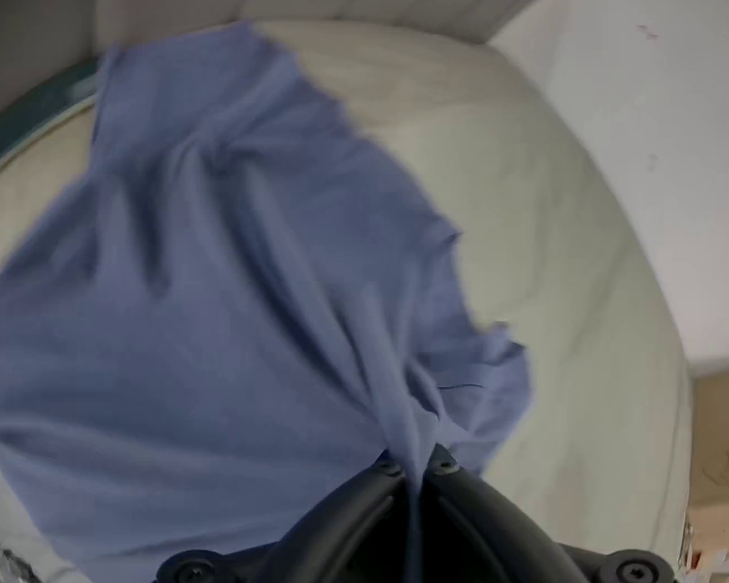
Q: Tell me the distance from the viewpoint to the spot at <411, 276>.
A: 233 millimetres
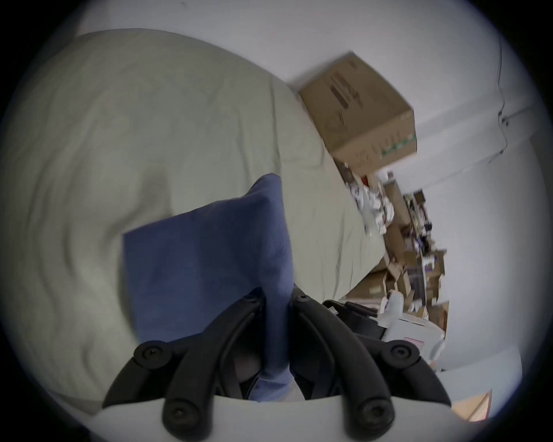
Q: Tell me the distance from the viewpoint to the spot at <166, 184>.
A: 217 millimetres
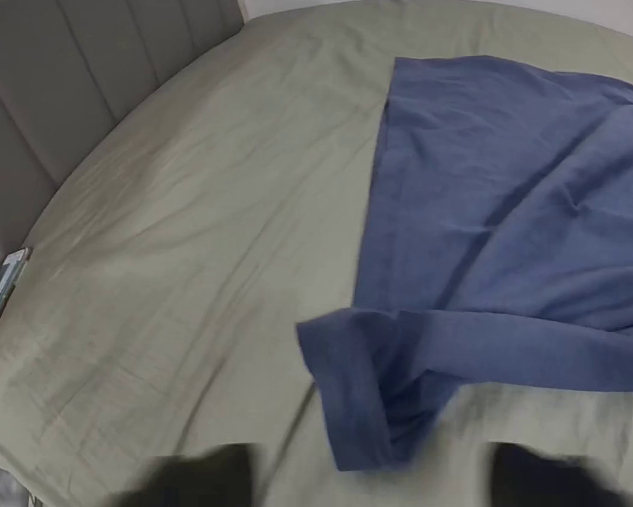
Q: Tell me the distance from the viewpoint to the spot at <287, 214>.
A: 244 millimetres
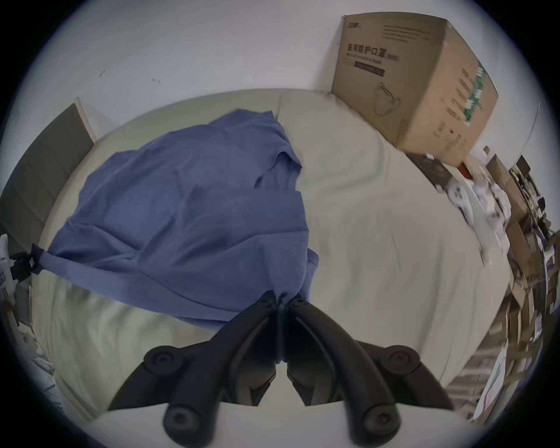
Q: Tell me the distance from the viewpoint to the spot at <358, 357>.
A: 43 millimetres
